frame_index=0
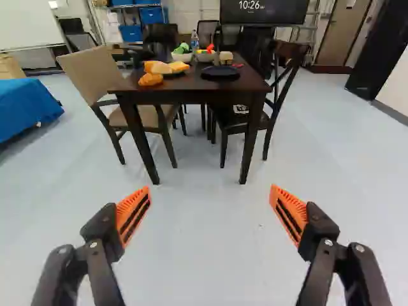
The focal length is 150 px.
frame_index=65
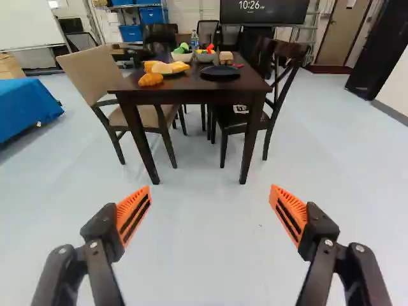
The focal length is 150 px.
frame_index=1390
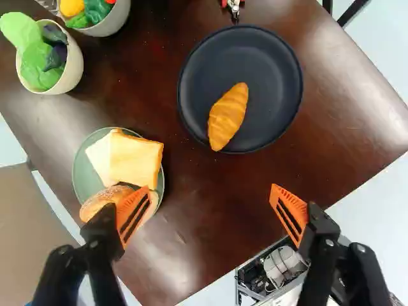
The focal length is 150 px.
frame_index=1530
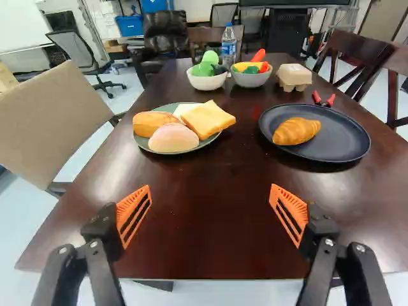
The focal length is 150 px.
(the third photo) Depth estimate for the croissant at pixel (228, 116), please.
29.0 cm
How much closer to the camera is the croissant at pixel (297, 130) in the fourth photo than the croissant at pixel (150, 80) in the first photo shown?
38.6 cm
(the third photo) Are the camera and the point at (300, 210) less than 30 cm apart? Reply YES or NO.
YES
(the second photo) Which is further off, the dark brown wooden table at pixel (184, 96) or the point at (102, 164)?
the point at (102, 164)
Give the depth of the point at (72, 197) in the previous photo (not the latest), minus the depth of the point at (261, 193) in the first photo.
-68.3 cm
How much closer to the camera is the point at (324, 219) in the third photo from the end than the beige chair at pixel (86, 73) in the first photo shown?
77.9 cm
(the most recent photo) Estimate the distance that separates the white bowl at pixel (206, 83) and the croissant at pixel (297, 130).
39.1 cm
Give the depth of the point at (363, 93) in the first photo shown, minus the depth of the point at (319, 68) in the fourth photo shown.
165.1 cm
